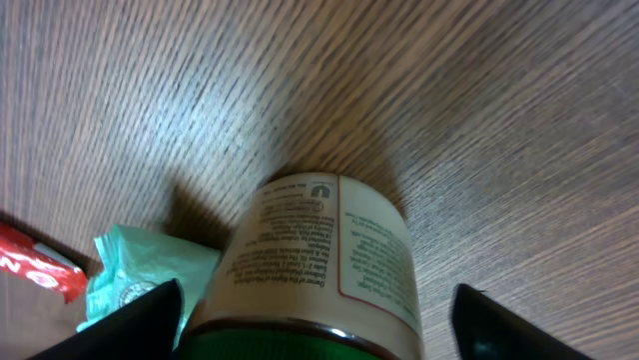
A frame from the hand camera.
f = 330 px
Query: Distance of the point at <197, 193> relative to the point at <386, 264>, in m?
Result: Just about 0.085m.
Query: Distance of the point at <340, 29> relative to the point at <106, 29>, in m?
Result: Just about 0.074m.
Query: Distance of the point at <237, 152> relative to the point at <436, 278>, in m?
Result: Just about 0.101m.
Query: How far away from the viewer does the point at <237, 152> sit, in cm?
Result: Maybe 12.1cm.
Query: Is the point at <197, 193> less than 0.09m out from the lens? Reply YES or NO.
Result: NO
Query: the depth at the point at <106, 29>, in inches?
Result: Roughly 4.0in.
